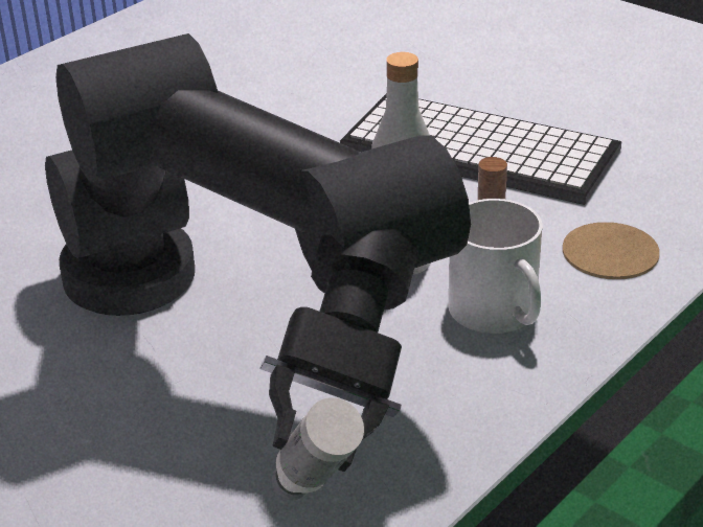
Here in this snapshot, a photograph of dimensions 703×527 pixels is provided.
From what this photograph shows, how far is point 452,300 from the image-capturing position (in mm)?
1295

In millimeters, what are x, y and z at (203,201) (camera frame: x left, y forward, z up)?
(166, 1489, 70)

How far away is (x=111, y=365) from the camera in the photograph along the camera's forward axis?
4.124 feet

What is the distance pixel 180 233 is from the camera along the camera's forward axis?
1374 millimetres

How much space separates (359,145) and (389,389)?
60.1 centimetres

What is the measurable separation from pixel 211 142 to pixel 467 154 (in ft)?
1.659

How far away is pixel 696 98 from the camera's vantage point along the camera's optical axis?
165.1 cm

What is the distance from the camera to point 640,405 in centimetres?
251.5

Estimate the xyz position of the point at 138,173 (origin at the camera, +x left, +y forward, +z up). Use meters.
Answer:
(0.189, 1.174, 0.080)

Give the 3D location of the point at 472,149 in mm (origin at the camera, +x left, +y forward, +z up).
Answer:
(-139, 1533, 132)

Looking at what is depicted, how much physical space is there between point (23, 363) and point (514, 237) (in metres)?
0.491

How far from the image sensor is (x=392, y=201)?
3.419 ft

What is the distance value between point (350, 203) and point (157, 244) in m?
0.359

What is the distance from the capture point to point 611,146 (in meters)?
1.535

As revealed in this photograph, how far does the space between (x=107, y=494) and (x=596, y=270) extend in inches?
21.53

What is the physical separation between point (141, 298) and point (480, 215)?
1.126 feet

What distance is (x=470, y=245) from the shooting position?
48.58 inches

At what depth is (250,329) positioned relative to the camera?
129.6 centimetres
